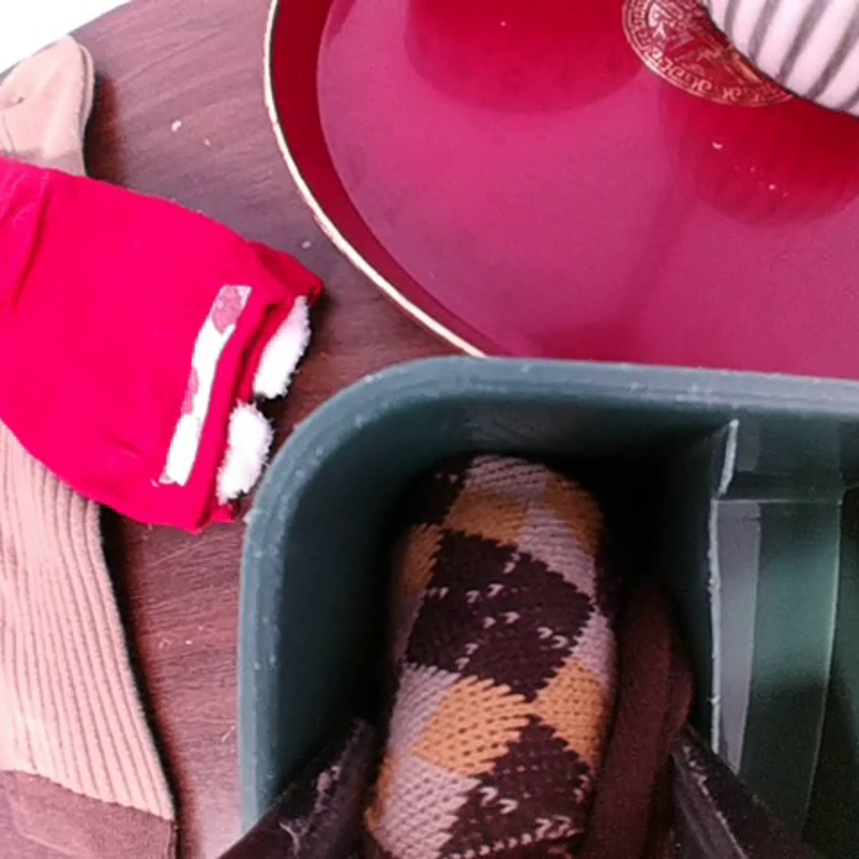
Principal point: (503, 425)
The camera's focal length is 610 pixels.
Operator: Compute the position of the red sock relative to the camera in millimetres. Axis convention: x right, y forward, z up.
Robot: (-129, 149, 41)
